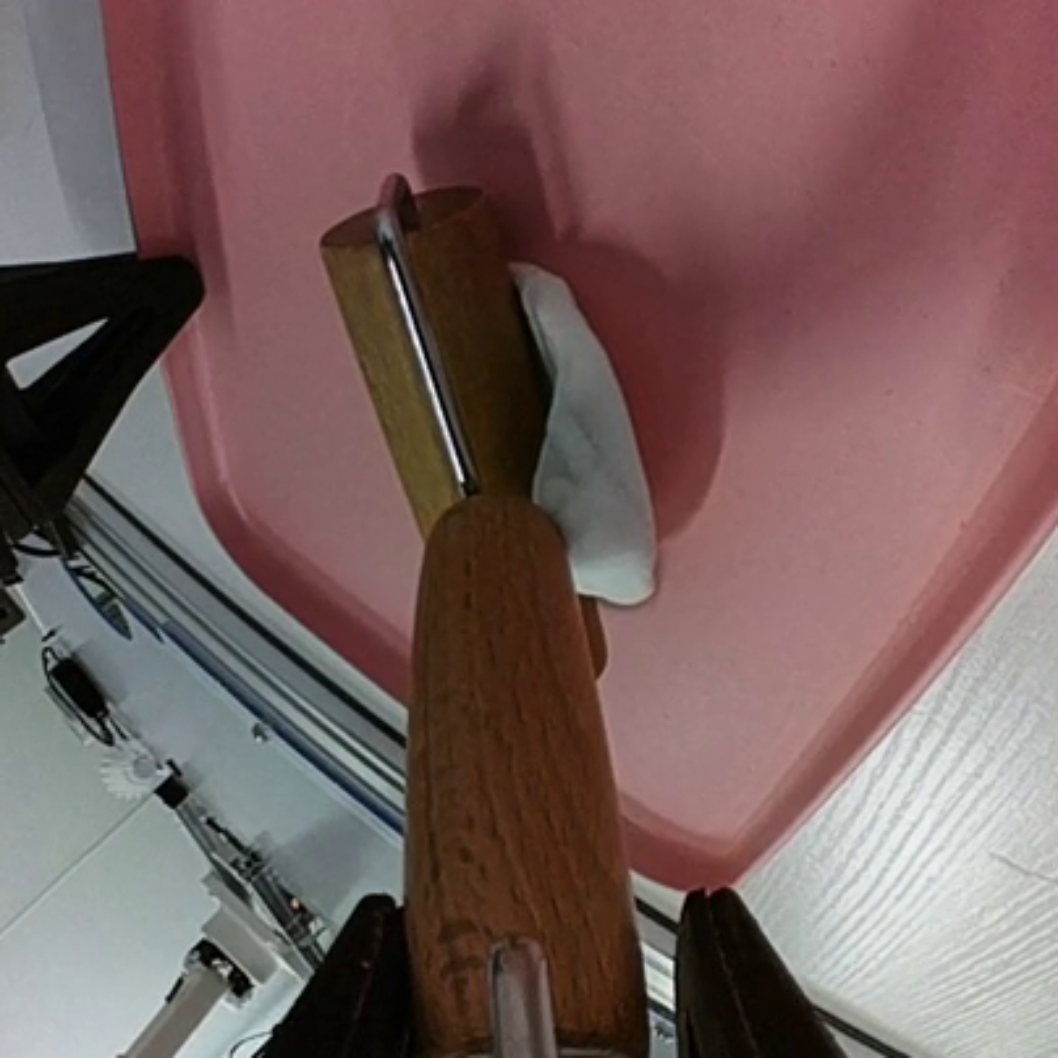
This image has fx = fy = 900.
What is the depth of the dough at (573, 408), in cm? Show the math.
Physical size ≈ 5.8 cm
Endpoints: (546, 270), (613, 603)
Size in the image = √((613 - 546)² + (603 - 270)²) = 340 px
Depth = focal length × physical size / size in the image = 900 × 5.8 / 340 = 15.4 cm
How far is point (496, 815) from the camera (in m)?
0.088
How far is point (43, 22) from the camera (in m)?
0.210
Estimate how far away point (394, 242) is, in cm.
12.8
